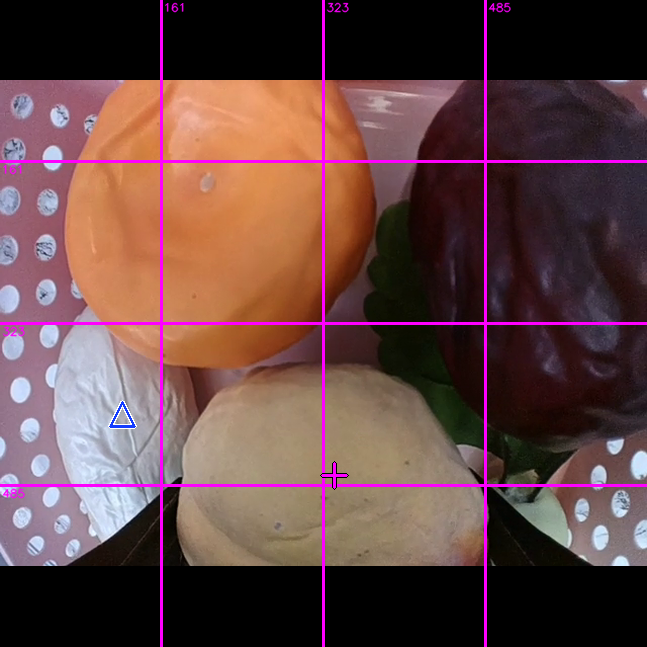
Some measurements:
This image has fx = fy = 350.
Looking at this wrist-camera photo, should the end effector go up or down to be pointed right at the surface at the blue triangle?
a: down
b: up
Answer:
b
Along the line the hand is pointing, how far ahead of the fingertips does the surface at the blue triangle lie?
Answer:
6 mm
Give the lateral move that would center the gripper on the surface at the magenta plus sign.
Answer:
2 mm to the right
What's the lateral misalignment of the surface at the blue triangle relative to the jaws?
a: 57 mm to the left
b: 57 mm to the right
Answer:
a
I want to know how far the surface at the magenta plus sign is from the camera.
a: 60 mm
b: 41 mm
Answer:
a
